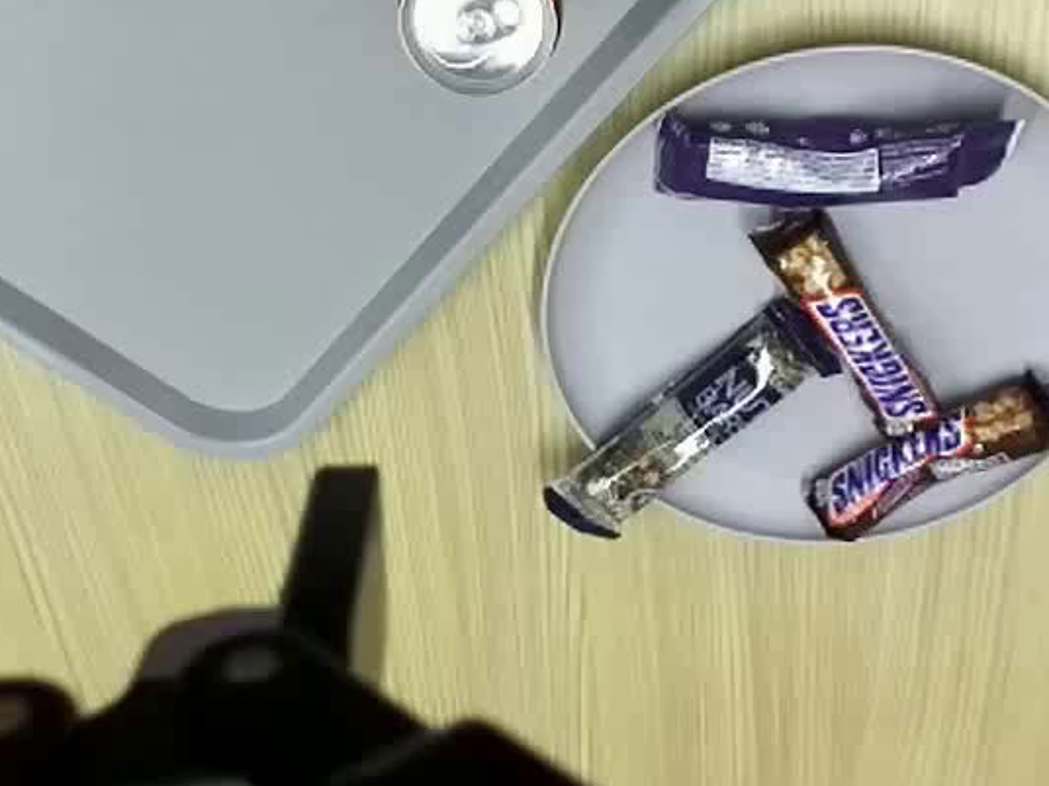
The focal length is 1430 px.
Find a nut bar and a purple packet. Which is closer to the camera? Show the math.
Nut bar: at (770, 356), depth: about 65.4 cm
Purple packet: at (795, 161), depth: about 59.1 cm
Compare the depths: 59.1 < 65.4
Answer: purple packet
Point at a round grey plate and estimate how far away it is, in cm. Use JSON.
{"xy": [997, 264], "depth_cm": 64.0}
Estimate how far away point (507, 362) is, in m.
0.69
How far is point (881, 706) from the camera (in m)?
0.81
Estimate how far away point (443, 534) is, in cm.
75.9
